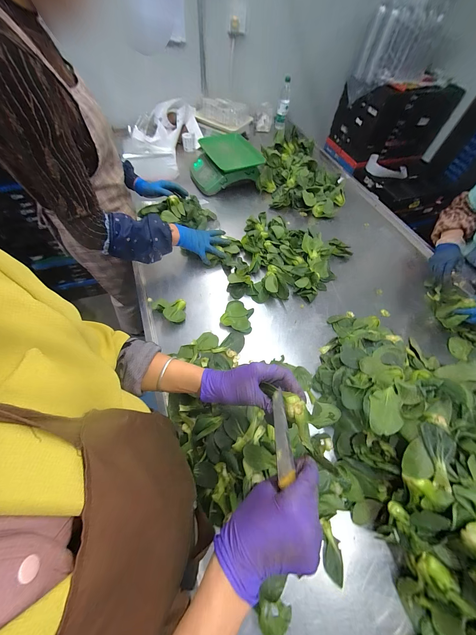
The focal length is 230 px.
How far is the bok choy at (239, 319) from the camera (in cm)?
68.2
